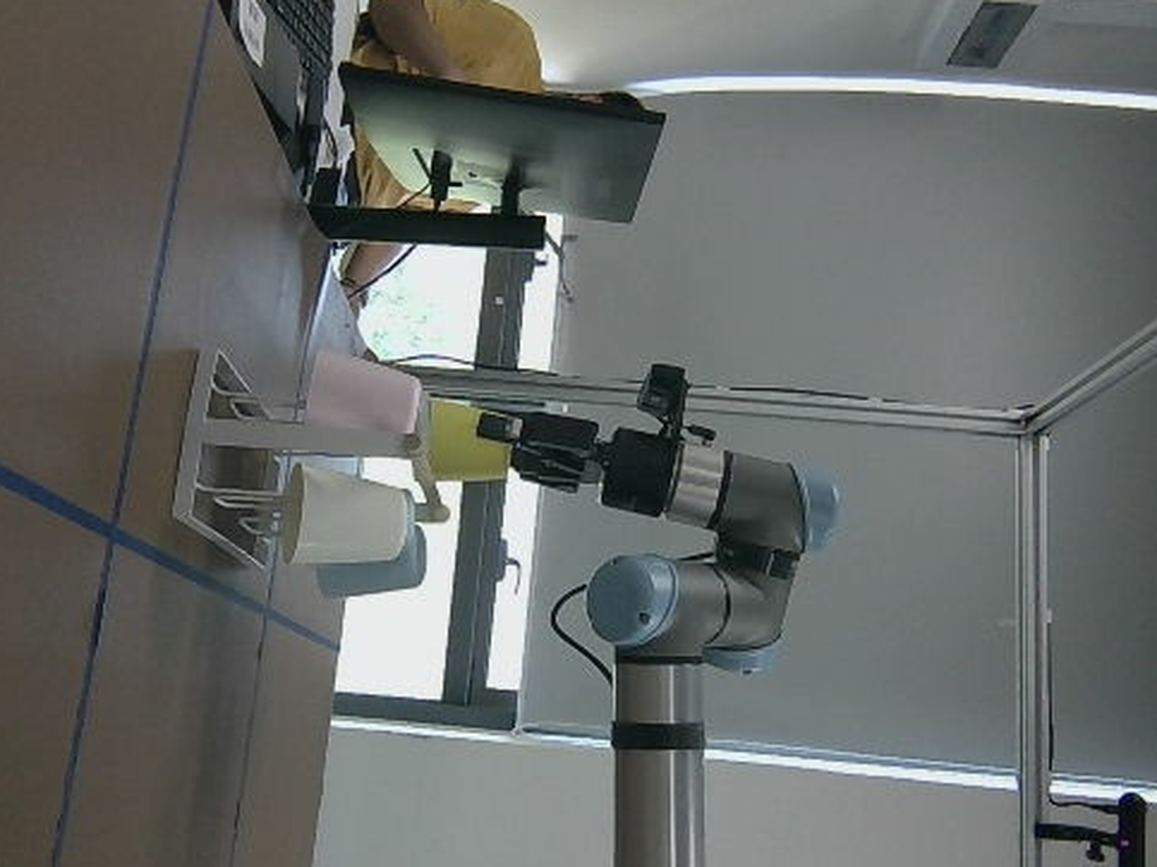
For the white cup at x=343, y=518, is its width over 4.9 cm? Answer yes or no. yes
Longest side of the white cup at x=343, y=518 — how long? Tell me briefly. The maximum extent of the white cup at x=343, y=518 is roughly 9.3 cm.
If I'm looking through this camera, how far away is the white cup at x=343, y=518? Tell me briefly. In camera coordinates, the white cup at x=343, y=518 has a depth of 81.2 cm.
